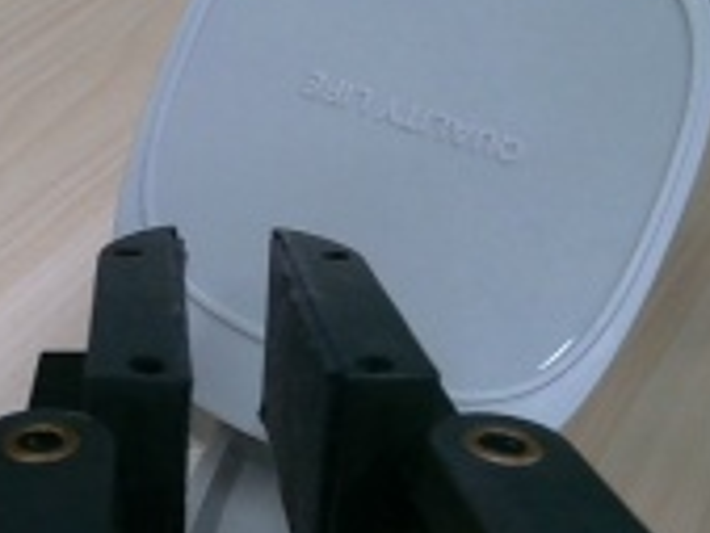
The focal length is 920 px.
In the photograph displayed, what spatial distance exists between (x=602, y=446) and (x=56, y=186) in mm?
187

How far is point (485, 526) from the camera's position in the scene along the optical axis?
67mm

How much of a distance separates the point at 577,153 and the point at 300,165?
3.7 cm

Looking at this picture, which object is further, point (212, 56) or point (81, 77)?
point (81, 77)

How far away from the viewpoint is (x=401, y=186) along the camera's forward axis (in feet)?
0.430

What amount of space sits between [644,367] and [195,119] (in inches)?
8.30

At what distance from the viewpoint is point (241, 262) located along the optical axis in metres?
0.129

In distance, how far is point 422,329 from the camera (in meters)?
0.123

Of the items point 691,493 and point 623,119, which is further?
point 691,493

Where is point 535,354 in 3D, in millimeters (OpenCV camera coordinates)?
(22, 11, 121)

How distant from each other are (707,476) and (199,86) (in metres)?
0.211

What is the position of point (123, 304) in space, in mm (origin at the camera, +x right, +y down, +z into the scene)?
(-23, 4, 90)

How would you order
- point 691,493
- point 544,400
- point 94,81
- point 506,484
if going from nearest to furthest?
1. point 506,484
2. point 544,400
3. point 691,493
4. point 94,81

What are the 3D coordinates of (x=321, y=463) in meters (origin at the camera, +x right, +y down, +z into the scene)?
(-0.003, 0.018, 0.082)

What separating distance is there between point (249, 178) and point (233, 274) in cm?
1.5

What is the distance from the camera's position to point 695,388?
30.7cm

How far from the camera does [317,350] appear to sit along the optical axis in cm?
8.6

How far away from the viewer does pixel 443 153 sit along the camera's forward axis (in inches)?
5.19

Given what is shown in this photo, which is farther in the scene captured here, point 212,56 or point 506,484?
point 212,56

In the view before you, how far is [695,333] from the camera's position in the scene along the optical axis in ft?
1.064

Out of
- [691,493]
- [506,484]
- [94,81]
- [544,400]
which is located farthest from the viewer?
[94,81]

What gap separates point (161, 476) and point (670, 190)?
78 millimetres

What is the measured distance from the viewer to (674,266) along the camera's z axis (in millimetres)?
344
